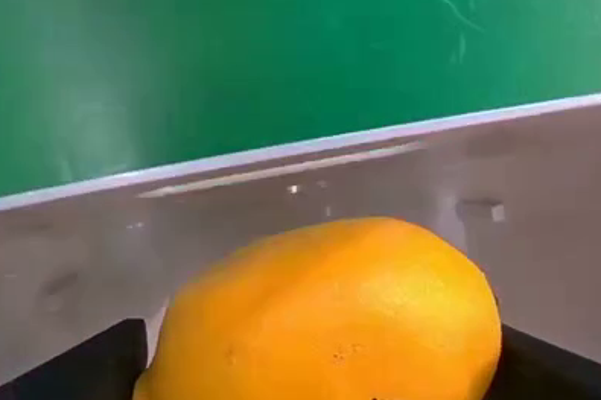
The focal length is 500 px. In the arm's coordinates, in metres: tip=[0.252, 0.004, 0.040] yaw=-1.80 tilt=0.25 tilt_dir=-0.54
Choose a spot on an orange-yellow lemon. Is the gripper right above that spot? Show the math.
Orange-yellow lemon: pixel (327, 364)
Spot straight below the gripper: (320, 347)
Offset right in the image ≈ -0.003 m
Offset up in the image ≈ 0.005 m, after correcting for the viewing angle (in raw pixels, the point is below the landing spot)
Image right, in the arm's axes = (cos(yaw), sin(yaw)) = (cos(-1.80), sin(-1.80)) = (-0.227, -0.974)
Image up, in the arm's axes = (-sin(yaw), cos(yaw)) = (0.974, -0.227)
Move = offset right * image right + offset up * image up = -0.003 * (-0.227, -0.974) + 0.005 * (0.974, -0.227) = (0.006, 0.002) m
Goal = tip + move = (0.252, 0.004) + (0.006, 0.002) = (0.258, 0.006) m
Length of the move = sqrt(0.006^2 + 0.002^2) = 0.006 m
Lined up (within 0.02 m)? 0.006 < 0.02, so yes
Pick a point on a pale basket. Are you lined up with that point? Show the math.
Pale basket: pixel (288, 189)
Spot straight below the gripper: (320, 347)
Offset right in the image ≈ -0.002 m
Offset up in the image ≈ 0.035 m
Image right, in the arm's axes = (cos(yaw), sin(yaw)) = (cos(-1.80), sin(-1.80)) = (-0.227, -0.974)
Image up, in the arm's axes = (-sin(yaw), cos(yaw)) = (0.974, -0.227)
Move = offset right * image right + offset up * image up = -0.002 * (-0.227, -0.974) + 0.035 * (0.974, -0.227) = (0.035, -0.006) m
Goal = tip + move = (0.252, 0.004) + (0.035, -0.006) = (0.287, -0.002) m
Length of the move = sqrt(0.035^2 + (-0.006)^2) = 0.036 m
Lined up (within 0.02 m)? 0.036 >= 0.02, so no
